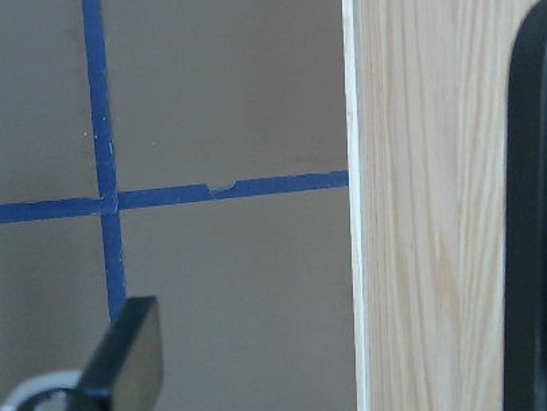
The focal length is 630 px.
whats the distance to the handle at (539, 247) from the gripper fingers My estimate: 53 millimeters.
